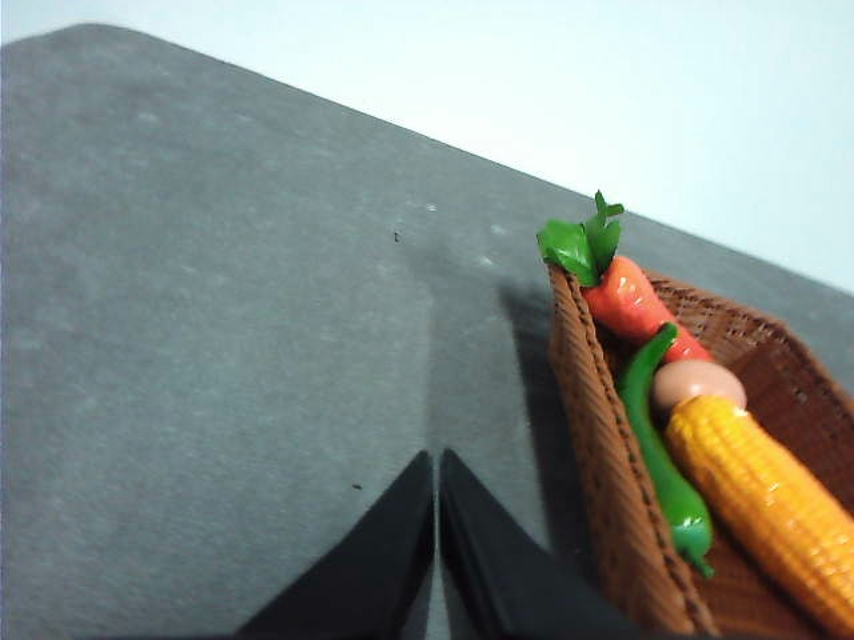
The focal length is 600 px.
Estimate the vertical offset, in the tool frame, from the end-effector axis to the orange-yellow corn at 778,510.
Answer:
down by 11.3 centimetres
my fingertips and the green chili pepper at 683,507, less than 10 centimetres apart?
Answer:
no
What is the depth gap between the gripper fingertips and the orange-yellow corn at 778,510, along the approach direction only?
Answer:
13.2 centimetres
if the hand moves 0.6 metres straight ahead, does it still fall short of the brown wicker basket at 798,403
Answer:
no
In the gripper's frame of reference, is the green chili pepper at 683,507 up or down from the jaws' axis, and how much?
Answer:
down by 9.8 centimetres
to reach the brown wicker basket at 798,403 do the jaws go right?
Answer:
yes
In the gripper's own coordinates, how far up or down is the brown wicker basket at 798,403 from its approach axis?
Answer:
down by 12.1 centimetres
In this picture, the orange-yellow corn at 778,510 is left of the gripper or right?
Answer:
right
